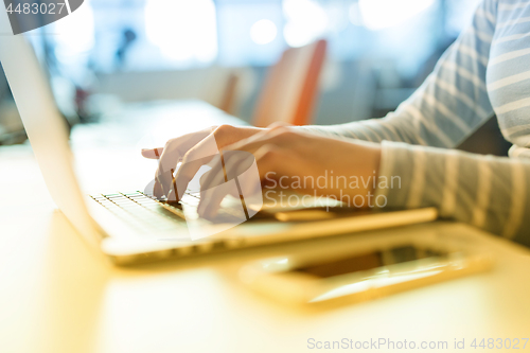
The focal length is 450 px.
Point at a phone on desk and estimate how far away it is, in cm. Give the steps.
Position in the image: (363, 271)
Endpoints: (242, 280), (490, 257)
Size in the image = √((490 − 242)² + (280 − 257)²) = 249 px
Real size ≈ 14.0 cm
Depth = focal length × real size / size in the image = 450 × 14.0 / 249 = 25.3 cm
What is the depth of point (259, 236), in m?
0.300
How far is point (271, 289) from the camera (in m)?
0.243
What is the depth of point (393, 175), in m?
0.335
